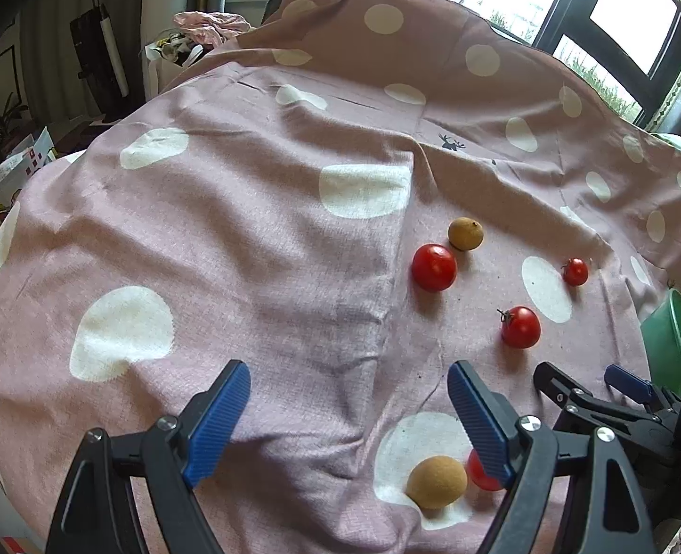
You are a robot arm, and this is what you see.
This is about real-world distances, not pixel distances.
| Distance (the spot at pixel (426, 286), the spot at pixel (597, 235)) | 26 centimetres |
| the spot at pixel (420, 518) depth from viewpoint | 9 centimetres |
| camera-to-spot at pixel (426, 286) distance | 17 centimetres |
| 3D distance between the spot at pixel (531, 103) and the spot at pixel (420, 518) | 59 centimetres |
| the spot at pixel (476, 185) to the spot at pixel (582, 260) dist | 14 centimetres |
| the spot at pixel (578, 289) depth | 22 centimetres |
